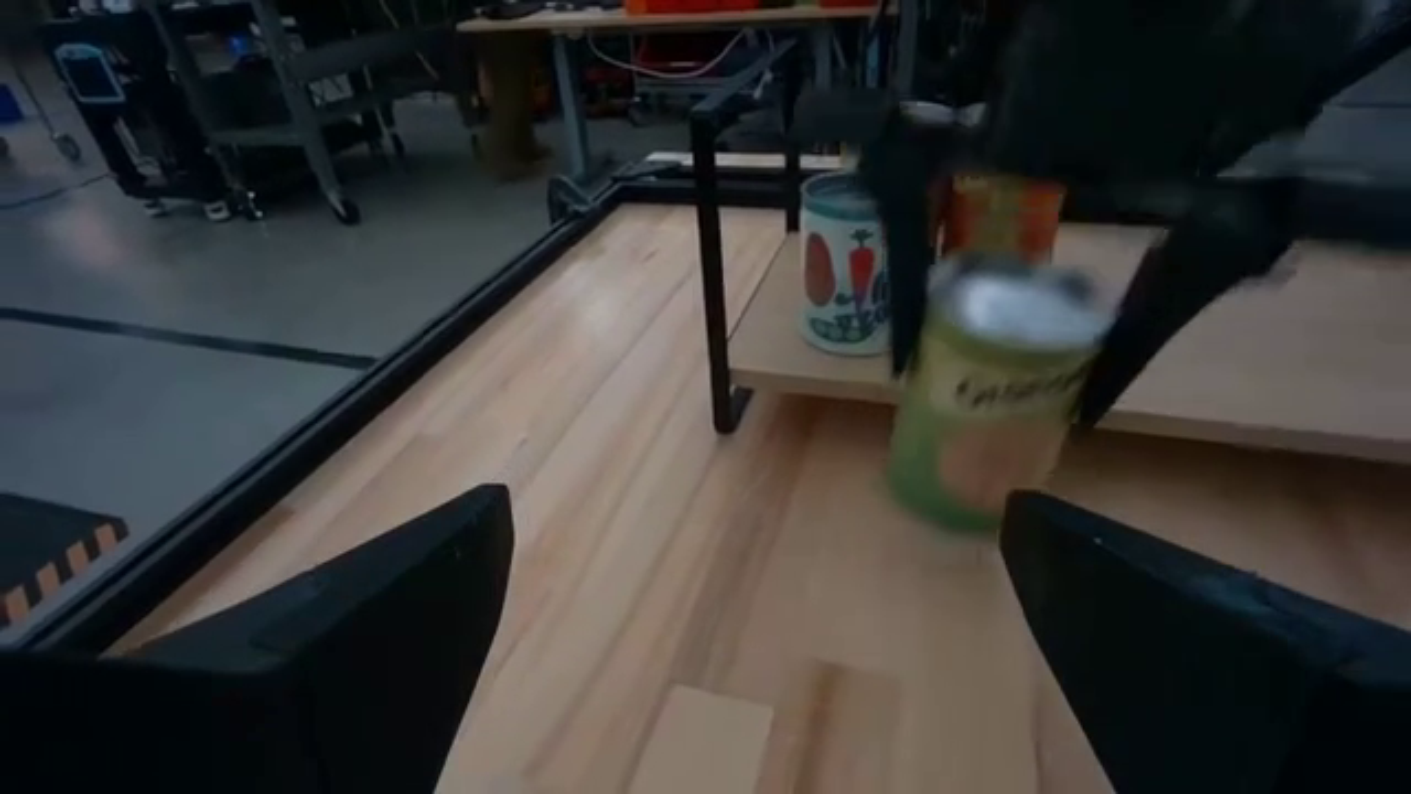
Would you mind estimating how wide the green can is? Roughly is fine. 0.06 metres
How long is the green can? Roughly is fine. 0.10 metres
